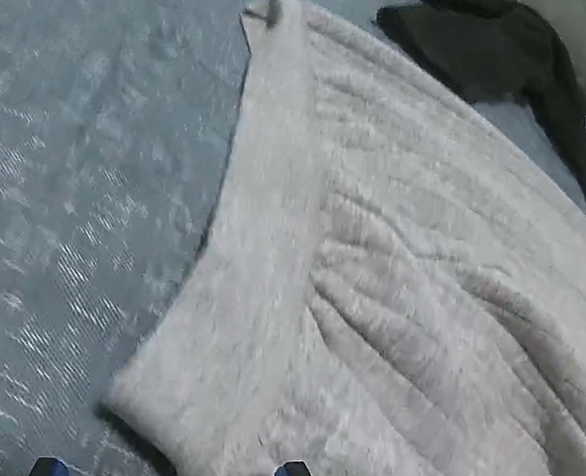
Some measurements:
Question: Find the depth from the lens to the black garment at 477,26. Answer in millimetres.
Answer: Roughly 540 millimeters.

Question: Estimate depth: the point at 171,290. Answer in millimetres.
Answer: Roughly 172 millimeters.

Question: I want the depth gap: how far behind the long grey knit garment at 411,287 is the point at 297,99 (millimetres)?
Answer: Roughly 36 millimeters.

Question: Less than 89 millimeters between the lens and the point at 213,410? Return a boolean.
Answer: False

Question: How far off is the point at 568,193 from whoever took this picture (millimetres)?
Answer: Roughly 570 millimeters.

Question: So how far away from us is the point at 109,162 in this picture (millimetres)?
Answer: Roughly 185 millimeters.

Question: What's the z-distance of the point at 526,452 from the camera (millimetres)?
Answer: Roughly 245 millimeters.

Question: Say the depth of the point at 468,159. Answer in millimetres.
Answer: Roughly 357 millimeters.

